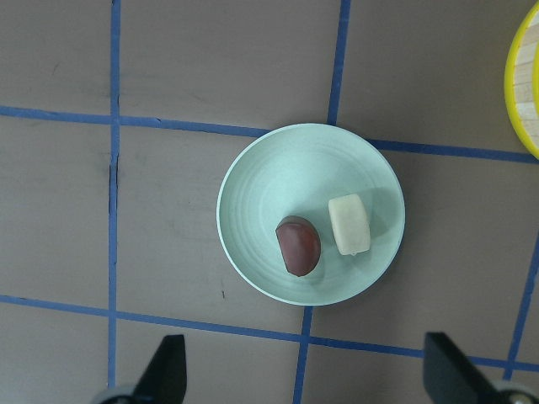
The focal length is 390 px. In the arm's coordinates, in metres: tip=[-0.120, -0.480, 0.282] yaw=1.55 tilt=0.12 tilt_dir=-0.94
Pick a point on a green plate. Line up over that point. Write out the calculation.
Green plate: pixel (300, 166)
Where the gripper would land: (307, 209)
Offset right in the image ≈ -0.008 m
Offset up in the image ≈ 0.049 m
Image right, in the arm's axes = (cos(yaw), sin(yaw)) = (cos(1.55), sin(1.55)) = (0.021, 1.000)
Image up, in the arm's axes = (-sin(yaw), cos(yaw)) = (-1.000, 0.021)
Move = offset right × image right + offset up × image up = -0.008 × (0.021, 1.000) + 0.049 × (-1.000, 0.021) = (-0.049, -0.007) m
Target = tip + move = (-0.120, -0.480) + (-0.049, -0.007) = (-0.169, -0.487) m
Length of the move = √((-0.049)² + (-0.007)²) = 0.049 m
Lined up to begin with (within 0.02 m)? 0.049 ≥ 0.02, so no
